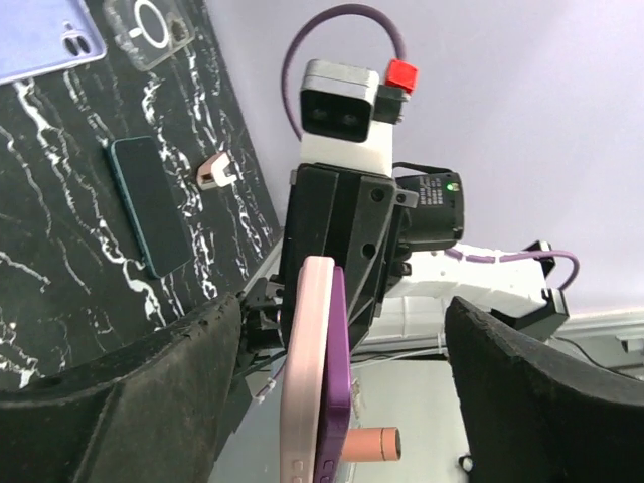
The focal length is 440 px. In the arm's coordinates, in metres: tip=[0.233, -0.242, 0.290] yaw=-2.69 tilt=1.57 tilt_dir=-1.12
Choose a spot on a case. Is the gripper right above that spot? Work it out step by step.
Case: pixel (303, 362)
Going straight down, the gripper lands at: (331, 299)
Error right in the image ≈ -0.004 m
Error up in the image ≈ -0.024 m
Image right, in the arm's axes = (cos(yaw), sin(yaw)) = (cos(-2.69), sin(-2.69)) = (-0.900, -0.436)
Image up, in the arm's axes = (-sin(yaw), cos(yaw)) = (0.436, -0.900)
Move = error right × image right + error up × image up = -0.004 × (-0.900, -0.436) + (-0.024) × (0.436, -0.900) = (-0.007, 0.023) m
Target = tip + move = (0.233, -0.242) + (-0.007, 0.023) = (0.226, -0.219) m
Distance to move = √((-0.007)² + 0.023²) = 0.024 m
Lined up (within 0.02 m)? 0.024 ≥ 0.02, so no
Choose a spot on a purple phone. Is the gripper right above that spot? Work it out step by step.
Purple phone: pixel (335, 392)
Going straight down, the gripper lands at: (331, 299)
Error right in the image ≈ 0.002 m
Error up in the image ≈ -0.032 m
Image right, in the arm's axes = (cos(yaw), sin(yaw)) = (cos(-2.69), sin(-2.69)) = (-0.900, -0.436)
Image up, in the arm's axes = (-sin(yaw), cos(yaw)) = (0.436, -0.900)
Move = error right × image right + error up × image up = 0.002 × (-0.900, -0.436) + (-0.032) × (0.436, -0.900) = (-0.016, 0.028) m
Target = tip + move = (0.233, -0.242) + (-0.016, 0.028) = (0.217, -0.214) m
Distance to move = √((-0.016)² + 0.028²) = 0.032 m
Lined up (within 0.02 m)? 0.032 ≥ 0.02, so no
